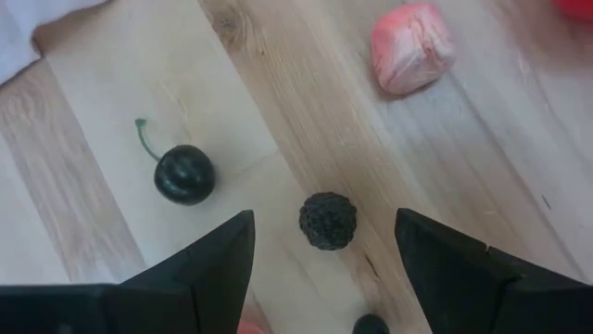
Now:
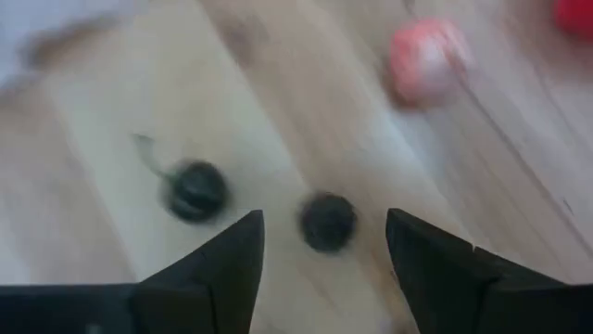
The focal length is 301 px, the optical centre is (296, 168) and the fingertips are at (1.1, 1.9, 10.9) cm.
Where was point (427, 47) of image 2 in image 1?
[403, 37]
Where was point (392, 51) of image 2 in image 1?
[372, 39]
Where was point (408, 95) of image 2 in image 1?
[386, 85]
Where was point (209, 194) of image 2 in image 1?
[197, 179]
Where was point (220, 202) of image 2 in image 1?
[210, 187]
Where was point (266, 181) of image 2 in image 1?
[254, 169]
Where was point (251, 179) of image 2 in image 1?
[240, 167]
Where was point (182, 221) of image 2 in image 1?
[174, 202]
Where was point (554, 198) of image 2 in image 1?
[533, 193]
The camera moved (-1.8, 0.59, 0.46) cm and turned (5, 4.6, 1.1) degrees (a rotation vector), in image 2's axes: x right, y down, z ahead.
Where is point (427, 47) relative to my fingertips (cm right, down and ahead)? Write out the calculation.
Same point in image 1: (403, 37)
Lens distortion: small
With the camera's turn undone = (403, 37) rotated by (-5, -4.6, -1.1) degrees = (371, 68)
Disparity in x = 371 - 427 = -56 px
Pixels from centre = 371 - 296 = 75 px
Depth = (focal length · move right - pixels from centre · move ahead) / disparity = (301 · (-1.8) - 75 · 0.46) / (-56) = (-541.8 - 34.5) / (-56) = -576.3 / (-56) = 10.3 cm
Right of the camera = (x - centre x) · depth / focal length = (427 - 296) · 10.3 / 301 = 4.5 cm
Down from the camera = (y - centre y) · depth / focal length = (47 - 168) · 10.3 / 301 = -4.1 cm
From the fingertips = (right, down, depth) - fingertips = (4.5, -4.1, 10.3) - (1.1, 1.9, 10.9) = (3.4, -6.0, -0.6) cm
Between the fingers? no
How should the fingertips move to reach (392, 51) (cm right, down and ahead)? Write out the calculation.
Same point in image 1: (372, 39)
Lens distortion: small
With the camera's turn undone = (372, 39) rotated by (-5, -4.6, -1.1) degrees = (343, 70)
Disparity in x = 343 - 392 = -49 px
Pixels from centre = 343 - 296 = 47 px
Depth = (focal length · move right - pixels from centre · move ahead) / disparity = (301 · (-1.8) - 47 · 0.46) / (-49) = (-541.8 - 21.62) / (-49) = -563.42 / (-49) = 11.5 cm
Right of the camera = (x - centre x) · depth / focal length = (392 - 296) · 11.5 / 301 = 3.7 cm
Down from the camera = (y - centre y) · depth / focal length = (51 - 168) · 11.5 / 301 = -4.5 cm
From the fingertips = (right, down, depth) - fingertips = (3.7, -4.5, 11.5) - (1.1, 1.9, 10.9) = (2.6, -6.4, 0.6) cm
Between the fingers? no
